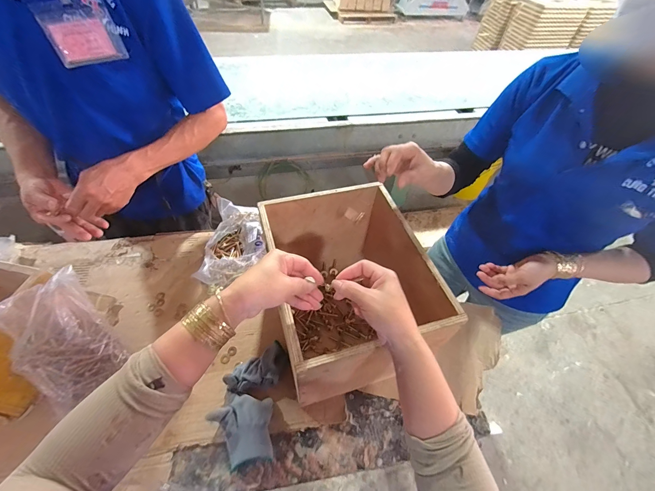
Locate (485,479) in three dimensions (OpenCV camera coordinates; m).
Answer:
(0.153, 0.226, 0.279)

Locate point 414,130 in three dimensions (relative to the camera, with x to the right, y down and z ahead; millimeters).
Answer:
(499, -662, 1664)

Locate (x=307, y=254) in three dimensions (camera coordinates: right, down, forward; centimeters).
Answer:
(-5.1, 2.1, 72.2)

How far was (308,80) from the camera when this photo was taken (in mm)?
1923

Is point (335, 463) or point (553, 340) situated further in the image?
point (553, 340)

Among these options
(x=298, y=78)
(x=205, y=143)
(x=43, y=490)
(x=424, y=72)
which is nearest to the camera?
(x=43, y=490)

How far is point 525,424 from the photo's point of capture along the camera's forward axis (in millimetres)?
1318

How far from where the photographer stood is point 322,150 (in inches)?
64.61

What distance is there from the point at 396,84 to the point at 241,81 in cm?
107.6

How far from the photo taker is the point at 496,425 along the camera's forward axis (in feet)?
4.286

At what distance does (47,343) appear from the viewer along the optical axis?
19.97 inches

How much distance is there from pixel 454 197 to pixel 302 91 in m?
1.330

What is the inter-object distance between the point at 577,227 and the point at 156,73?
850 millimetres

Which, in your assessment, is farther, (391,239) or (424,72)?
(424,72)

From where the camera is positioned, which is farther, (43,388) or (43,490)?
(43,388)

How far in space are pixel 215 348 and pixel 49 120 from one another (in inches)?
24.80

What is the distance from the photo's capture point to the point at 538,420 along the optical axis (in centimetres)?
132.7

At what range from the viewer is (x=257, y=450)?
498mm

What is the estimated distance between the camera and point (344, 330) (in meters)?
0.644

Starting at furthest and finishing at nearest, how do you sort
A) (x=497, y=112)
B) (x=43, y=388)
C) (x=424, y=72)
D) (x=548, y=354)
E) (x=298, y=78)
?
(x=424, y=72)
(x=298, y=78)
(x=548, y=354)
(x=497, y=112)
(x=43, y=388)

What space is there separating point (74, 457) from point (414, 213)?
1.986 m

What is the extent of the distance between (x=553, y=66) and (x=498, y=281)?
0.416m

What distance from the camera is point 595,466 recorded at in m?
1.250
